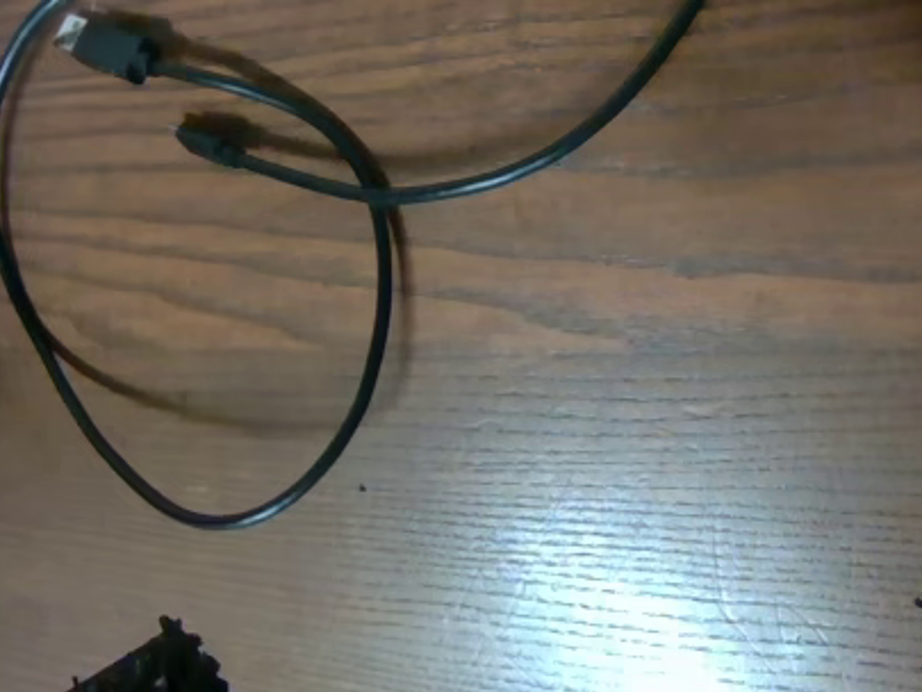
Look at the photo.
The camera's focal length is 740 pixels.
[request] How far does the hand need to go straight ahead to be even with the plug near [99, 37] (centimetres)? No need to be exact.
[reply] 19
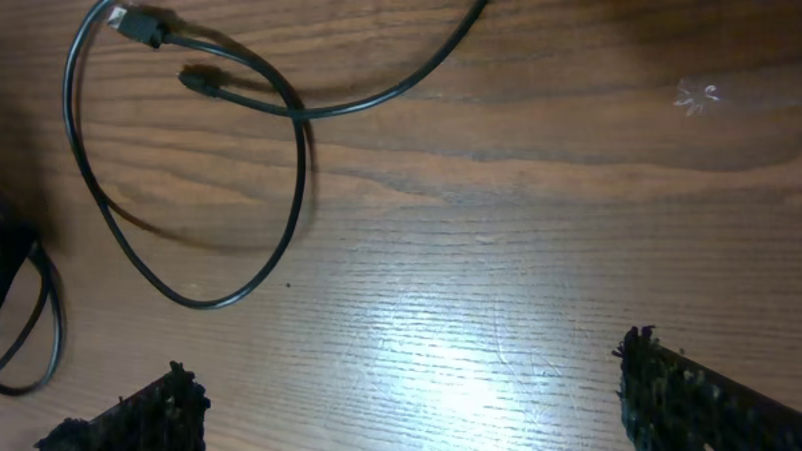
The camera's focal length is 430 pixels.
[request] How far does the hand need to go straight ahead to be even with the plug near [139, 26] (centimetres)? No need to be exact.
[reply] 18
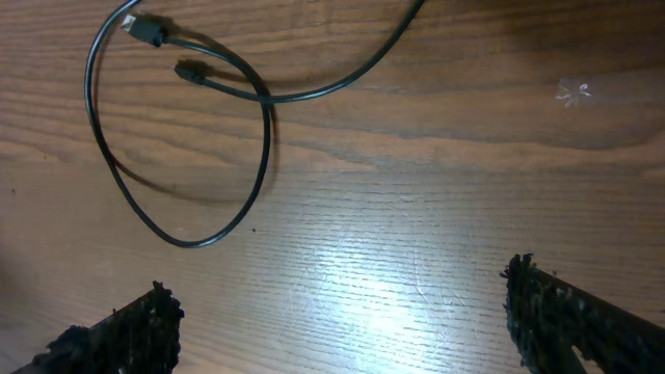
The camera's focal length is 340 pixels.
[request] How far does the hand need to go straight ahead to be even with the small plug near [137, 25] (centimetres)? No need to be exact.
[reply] 19
